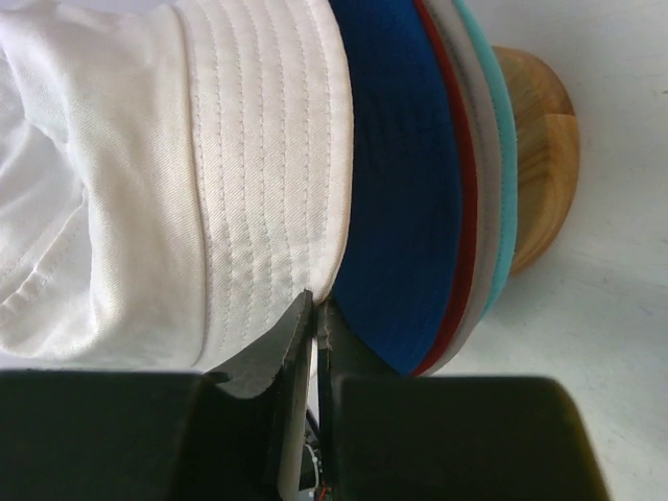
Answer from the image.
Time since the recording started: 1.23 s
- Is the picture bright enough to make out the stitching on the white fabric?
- Yes, the light is good enough that the rows of stitching are clearly visible.
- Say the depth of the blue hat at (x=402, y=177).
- 15.8 cm
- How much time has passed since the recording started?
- 1.23 s
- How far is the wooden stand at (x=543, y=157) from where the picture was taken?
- 21.9 cm
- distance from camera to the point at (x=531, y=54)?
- 24.0 cm
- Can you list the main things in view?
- Stacked hats, a round wooden piece, black gripper fingers, a pale surface
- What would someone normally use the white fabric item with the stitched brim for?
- Shading the head from sun
